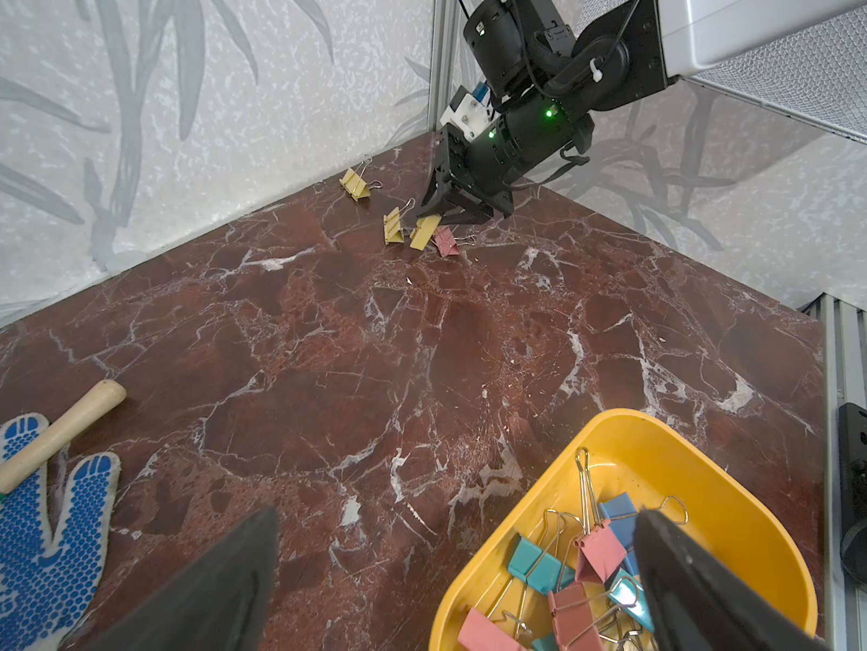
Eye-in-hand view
<question>In end-effector terms, how much left/right and up/down until the tool tip points at the blue-dotted glove at pixel [23, 577]? Use a full sentence.</question>
<answer>The sideways and vertical offset from the gripper's axis to the blue-dotted glove at pixel [23, 577] is 27.5 centimetres to the left and 15.4 centimetres down.</answer>
<question>Estimate the camera's range to the blue-dotted glove at pixel [23, 577]. Use a full sentence.</question>
<answer>The distance between the lens and the blue-dotted glove at pixel [23, 577] is 23.3 centimetres.</answer>
